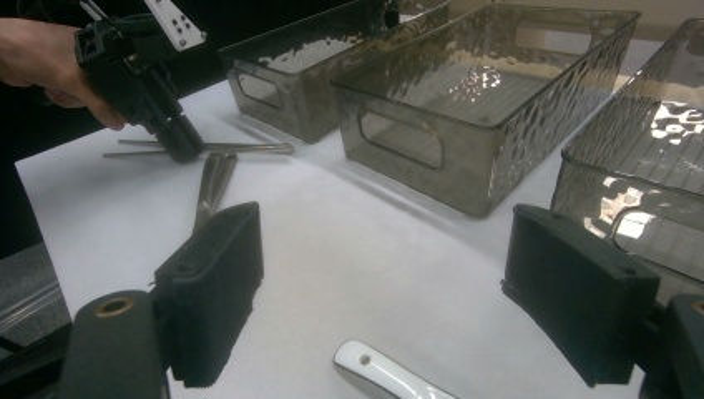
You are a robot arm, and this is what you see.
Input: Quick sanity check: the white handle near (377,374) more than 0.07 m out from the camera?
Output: Yep.
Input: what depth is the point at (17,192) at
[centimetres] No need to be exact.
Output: 120 cm.
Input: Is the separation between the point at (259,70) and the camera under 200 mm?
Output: Nope.
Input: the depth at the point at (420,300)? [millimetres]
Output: 221 mm.
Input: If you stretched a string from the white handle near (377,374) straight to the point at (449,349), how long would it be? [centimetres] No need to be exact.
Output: 4 cm.
